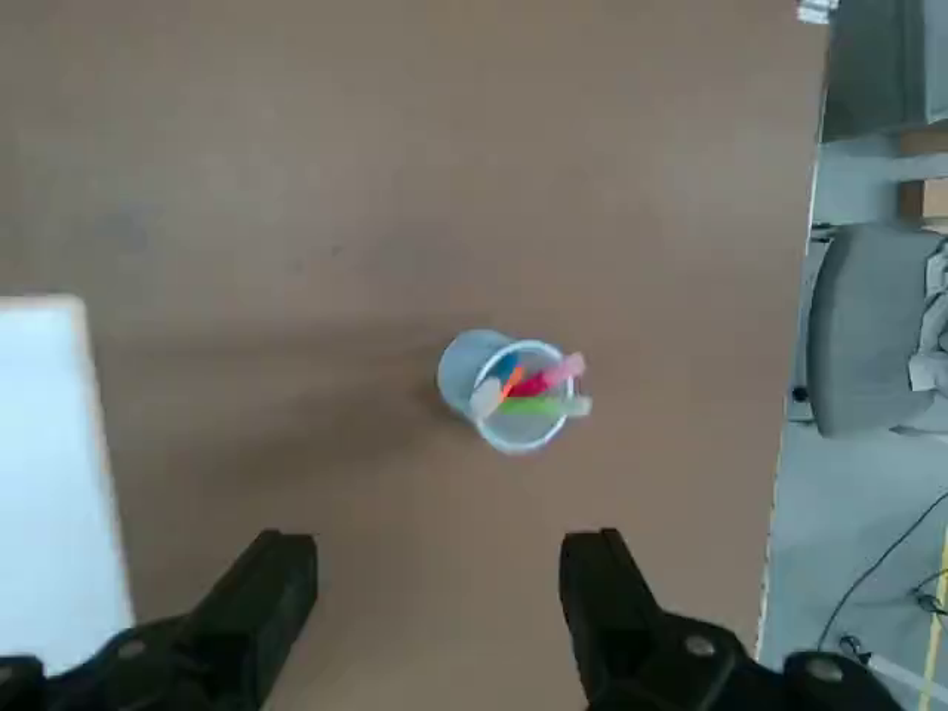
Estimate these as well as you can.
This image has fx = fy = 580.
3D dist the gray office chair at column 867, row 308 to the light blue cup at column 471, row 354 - 1.125 m
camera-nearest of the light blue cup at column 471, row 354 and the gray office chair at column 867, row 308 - The light blue cup
